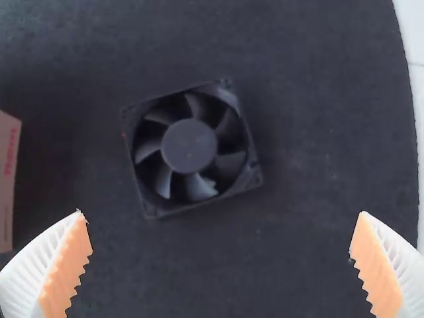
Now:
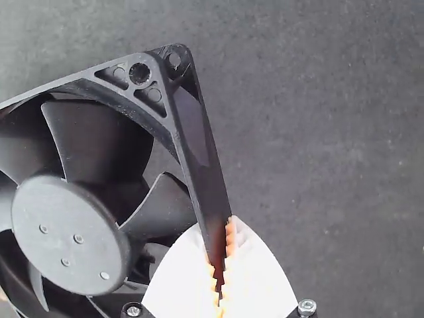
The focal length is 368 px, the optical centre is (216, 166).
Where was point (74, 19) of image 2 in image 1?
out of view
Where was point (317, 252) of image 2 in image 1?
[248, 250]
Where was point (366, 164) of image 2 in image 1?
[303, 173]
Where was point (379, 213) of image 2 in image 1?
[311, 219]
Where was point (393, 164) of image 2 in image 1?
[327, 177]
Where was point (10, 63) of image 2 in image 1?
out of view
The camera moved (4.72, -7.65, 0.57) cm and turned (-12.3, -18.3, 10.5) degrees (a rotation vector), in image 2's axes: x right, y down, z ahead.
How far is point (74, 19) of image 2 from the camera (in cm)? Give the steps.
Match in image 1: out of view, so can't triangulate
Depth ≈ 30.6 cm
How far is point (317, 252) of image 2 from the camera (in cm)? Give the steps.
Match in image 1: (248, 250)
Lens distortion: too large to triangulate
Depth ≈ 27.6 cm
